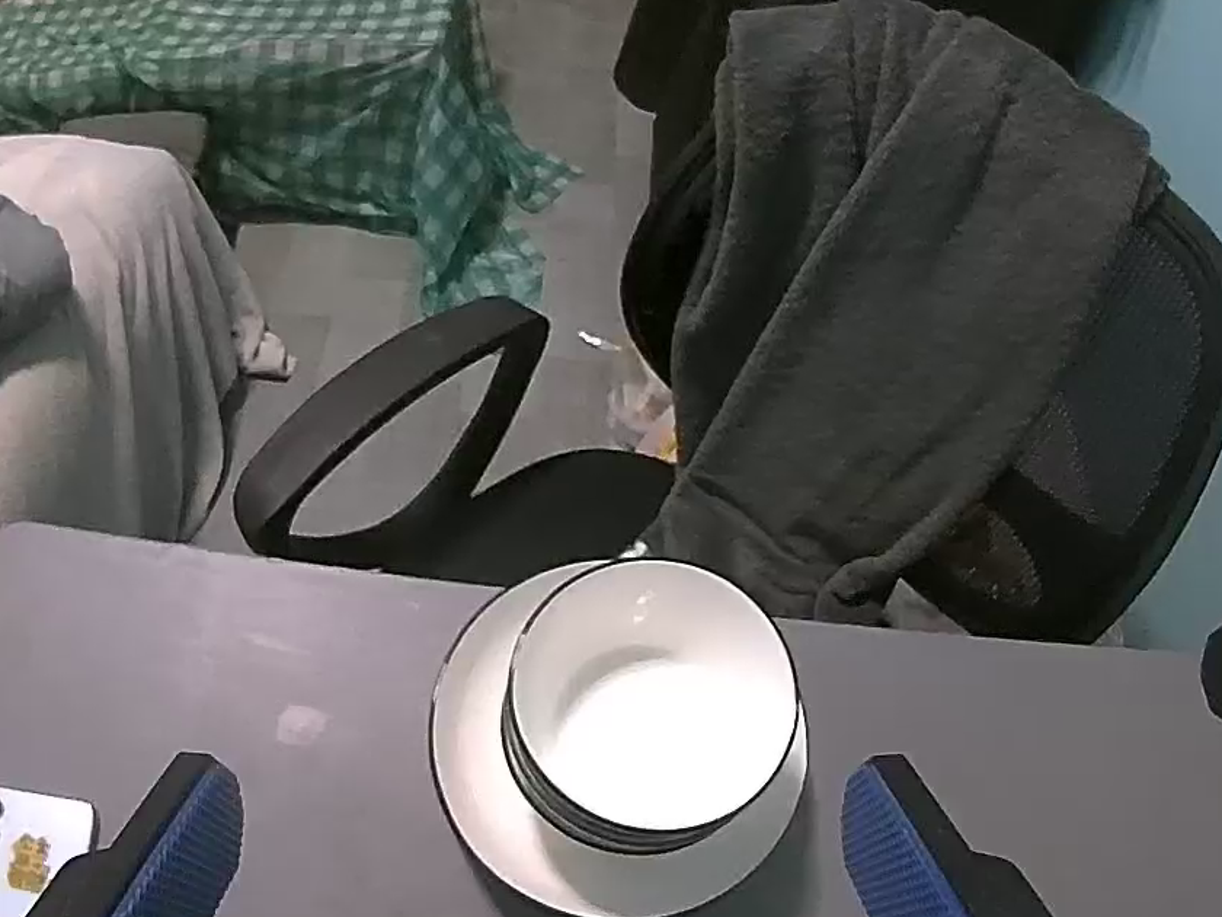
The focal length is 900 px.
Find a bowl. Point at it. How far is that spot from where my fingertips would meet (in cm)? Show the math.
Where the fingertips would meet: at (538, 755), depth ≈ 13.1 cm
Bowl: at (675, 641), depth ≈ 34.2 cm
Ahead = object depth − fingertip depth = 34.2 − 13.1 = 21.1 cm
Right of the fingertips ≈ 5.3 cm
Down from the fingertips ≈ 1.1 cm
Total distance = √(ahead² + right² + down²) = √(21.1² + 5.3² + 1.1²) = 21.8 cm
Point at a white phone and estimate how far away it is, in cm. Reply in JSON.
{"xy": [21, 837], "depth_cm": 36.8}
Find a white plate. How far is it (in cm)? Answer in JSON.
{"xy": [586, 884], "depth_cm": 34.2}
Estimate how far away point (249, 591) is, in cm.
45.2
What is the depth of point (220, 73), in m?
1.257
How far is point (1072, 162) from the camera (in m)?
0.419
